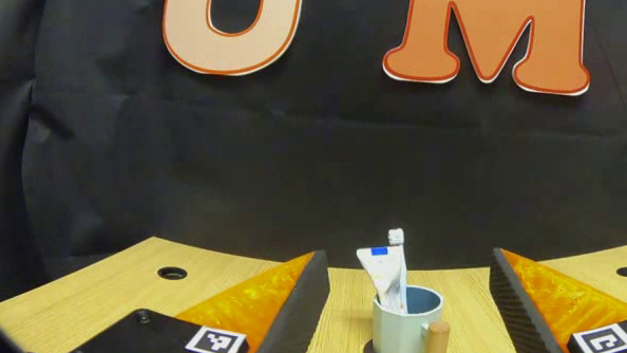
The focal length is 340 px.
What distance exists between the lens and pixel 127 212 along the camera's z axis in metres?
0.700

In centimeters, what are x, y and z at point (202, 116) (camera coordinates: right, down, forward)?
(-20.4, -11.0, 58.0)

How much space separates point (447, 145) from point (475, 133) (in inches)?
2.07

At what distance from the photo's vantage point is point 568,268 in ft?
1.762

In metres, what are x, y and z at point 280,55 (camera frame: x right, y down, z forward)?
(-0.061, -0.214, 0.510)

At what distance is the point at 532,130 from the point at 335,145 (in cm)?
33.8

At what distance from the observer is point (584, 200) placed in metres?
0.507

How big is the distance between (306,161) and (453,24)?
13.71 inches

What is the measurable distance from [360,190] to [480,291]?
0.306m

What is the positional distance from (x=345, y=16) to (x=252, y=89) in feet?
0.666

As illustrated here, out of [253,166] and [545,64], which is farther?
[253,166]

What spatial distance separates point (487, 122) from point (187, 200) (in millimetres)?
583

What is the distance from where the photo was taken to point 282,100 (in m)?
0.538

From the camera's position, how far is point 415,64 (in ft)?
1.539

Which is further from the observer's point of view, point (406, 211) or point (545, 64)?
point (406, 211)

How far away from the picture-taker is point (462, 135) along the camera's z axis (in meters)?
0.503

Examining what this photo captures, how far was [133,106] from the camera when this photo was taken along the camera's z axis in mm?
606

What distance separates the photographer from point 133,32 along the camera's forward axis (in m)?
0.559

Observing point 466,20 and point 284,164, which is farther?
point 284,164

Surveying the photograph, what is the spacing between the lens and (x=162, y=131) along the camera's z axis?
23.97 inches

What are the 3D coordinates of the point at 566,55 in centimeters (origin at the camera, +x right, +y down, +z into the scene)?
(41.0, -21.4, 40.5)
